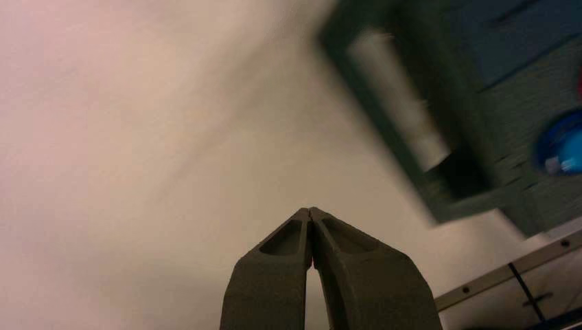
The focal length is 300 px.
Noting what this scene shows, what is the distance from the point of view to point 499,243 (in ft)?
0.965

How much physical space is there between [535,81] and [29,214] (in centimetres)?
38.5

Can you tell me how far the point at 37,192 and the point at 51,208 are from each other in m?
0.019

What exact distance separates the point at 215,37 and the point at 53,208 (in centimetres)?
22.1

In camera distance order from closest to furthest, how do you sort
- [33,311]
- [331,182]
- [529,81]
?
1. [529,81]
2. [331,182]
3. [33,311]

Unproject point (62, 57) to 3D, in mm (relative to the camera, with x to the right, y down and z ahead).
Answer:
(-157, -74, 202)

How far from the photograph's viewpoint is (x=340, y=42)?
0.118 m

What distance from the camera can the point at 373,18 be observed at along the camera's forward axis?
113 mm

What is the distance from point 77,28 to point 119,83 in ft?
0.131

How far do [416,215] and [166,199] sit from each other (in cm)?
22.7

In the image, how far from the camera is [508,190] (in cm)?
15.1

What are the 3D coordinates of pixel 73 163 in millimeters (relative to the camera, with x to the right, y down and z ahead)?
(-180, -2, 244)

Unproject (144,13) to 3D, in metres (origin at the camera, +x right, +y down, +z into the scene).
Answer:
(-0.093, -0.097, 0.188)

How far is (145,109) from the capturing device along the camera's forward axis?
0.724 feet

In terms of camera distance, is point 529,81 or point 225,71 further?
point 225,71

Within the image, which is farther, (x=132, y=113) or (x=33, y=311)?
(x=33, y=311)

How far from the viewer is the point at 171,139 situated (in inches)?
9.20

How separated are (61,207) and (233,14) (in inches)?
9.18

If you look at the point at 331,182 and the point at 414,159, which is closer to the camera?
the point at 414,159

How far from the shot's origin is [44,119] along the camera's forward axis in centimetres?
22.5

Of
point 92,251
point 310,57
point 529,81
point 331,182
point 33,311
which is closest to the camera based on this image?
point 529,81

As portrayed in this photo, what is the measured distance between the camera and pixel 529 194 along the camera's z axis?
0.499ft

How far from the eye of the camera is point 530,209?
157 millimetres
